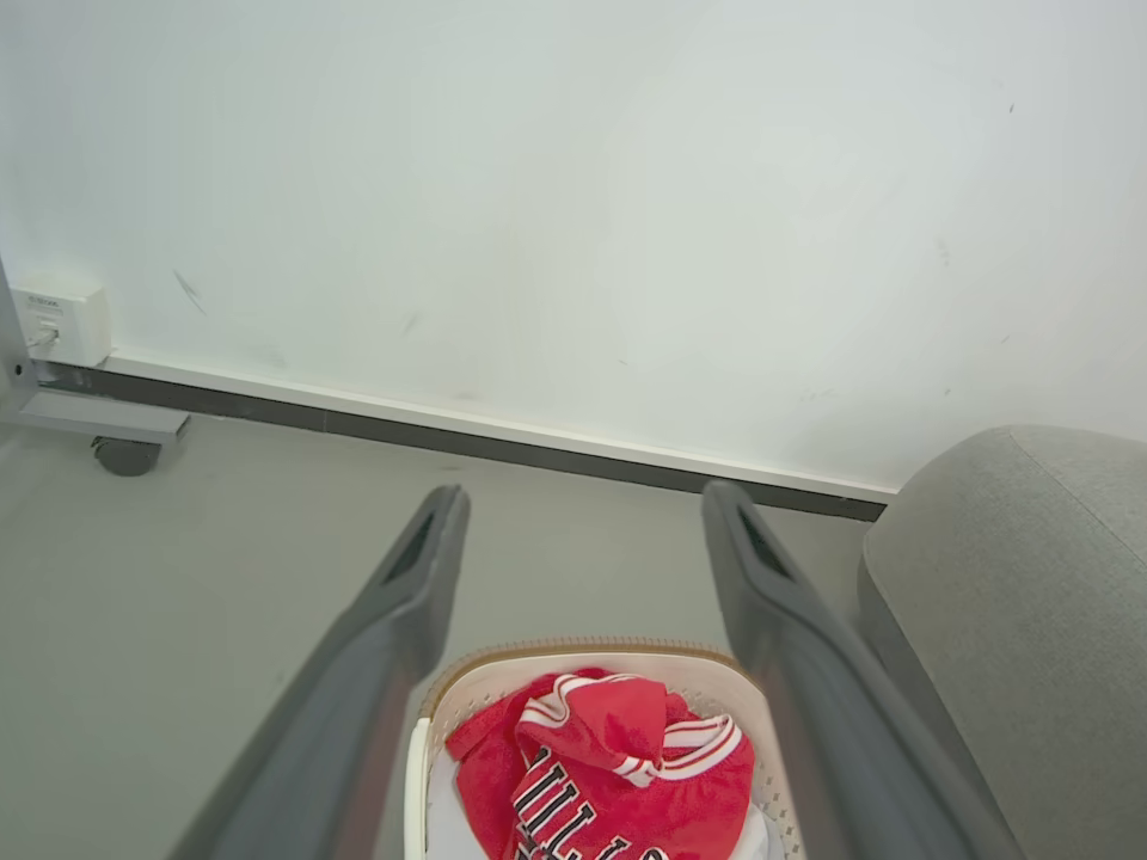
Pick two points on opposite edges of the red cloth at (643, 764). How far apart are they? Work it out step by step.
Real size ~ 23.3 cm
Edge pixels: (460, 764), (753, 764)
Apparent size = 753 - 460 = 293 px
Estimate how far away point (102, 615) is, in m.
0.54
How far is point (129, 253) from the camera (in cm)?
66.5
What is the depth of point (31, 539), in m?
0.58
